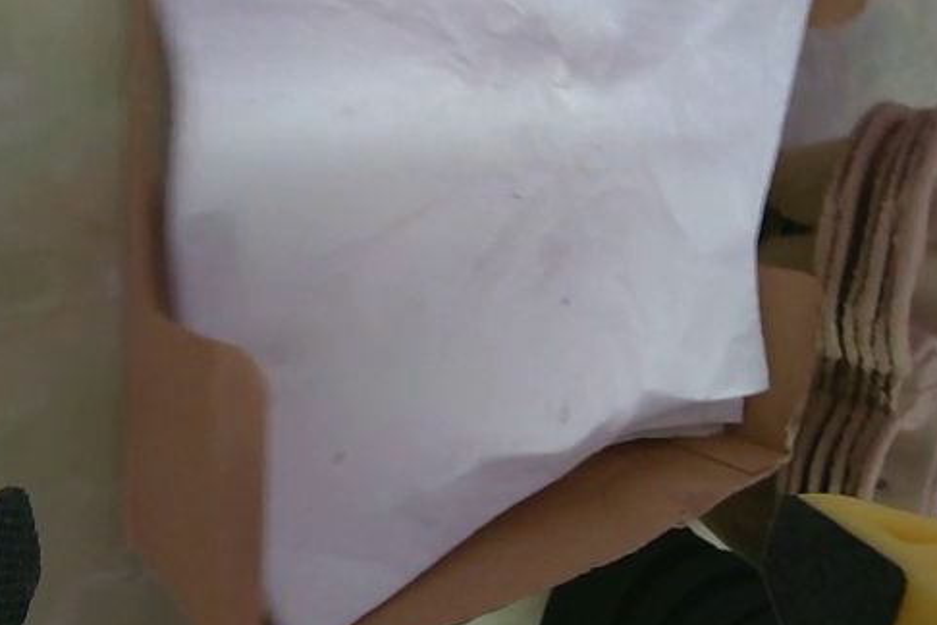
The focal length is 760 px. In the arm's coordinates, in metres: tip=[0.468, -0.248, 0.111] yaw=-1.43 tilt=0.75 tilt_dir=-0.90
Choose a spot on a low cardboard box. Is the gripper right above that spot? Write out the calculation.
Low cardboard box: at (193, 471)
Spot straight below the gripper: (245, 389)
Gap right in the image ≈ -0.005 m
Gap up in the image ≈ -0.019 m
Image right, in the arm's axes = (cos(yaw), sin(yaw)) = (cos(-1.43), sin(-1.43)) = (0.140, -0.990)
Image up, in the arm's axes = (-sin(yaw), cos(yaw)) = (0.990, 0.140)
Move = gap right · image right + gap up · image up = -0.005 · (0.140, -0.990) + (-0.019) · (0.990, 0.140) = (-0.020, 0.002) m
New position = tip + move = (0.468, -0.248) + (-0.020, 0.002) = (0.448, -0.246) m
Length of the move = √((-0.020)² + 0.002²) = 0.02010 m
Lined up (within 0.02 m)? 0.02010 ≥ 0.02, so no
